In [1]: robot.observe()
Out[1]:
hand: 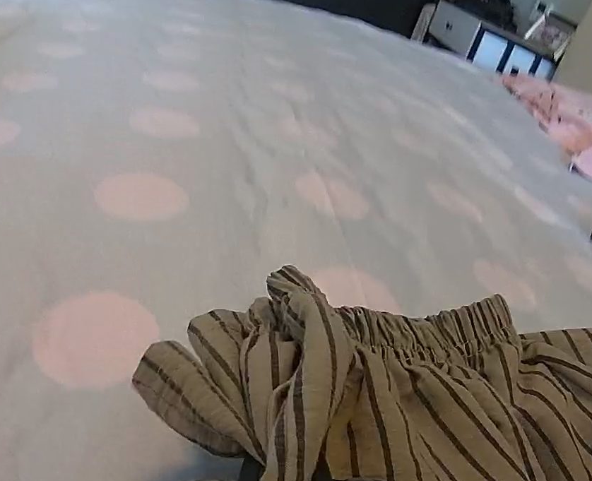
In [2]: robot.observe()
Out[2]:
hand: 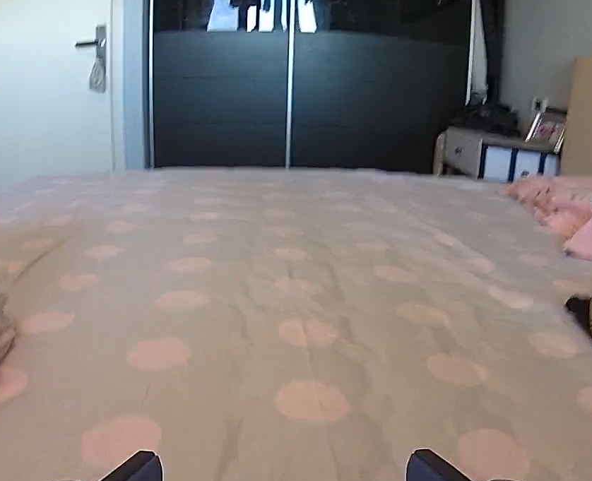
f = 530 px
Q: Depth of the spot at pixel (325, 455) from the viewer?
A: 16 inches
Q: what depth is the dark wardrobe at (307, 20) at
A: 98 inches
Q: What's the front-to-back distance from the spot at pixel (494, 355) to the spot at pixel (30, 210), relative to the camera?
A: 24 inches
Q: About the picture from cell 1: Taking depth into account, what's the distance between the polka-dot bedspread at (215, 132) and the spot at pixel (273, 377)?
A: 17 inches
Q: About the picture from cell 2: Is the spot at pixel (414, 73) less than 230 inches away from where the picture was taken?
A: yep
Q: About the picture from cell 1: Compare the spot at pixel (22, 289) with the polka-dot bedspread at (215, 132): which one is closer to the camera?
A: the spot at pixel (22, 289)
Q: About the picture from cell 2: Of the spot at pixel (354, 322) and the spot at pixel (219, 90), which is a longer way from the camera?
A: the spot at pixel (219, 90)
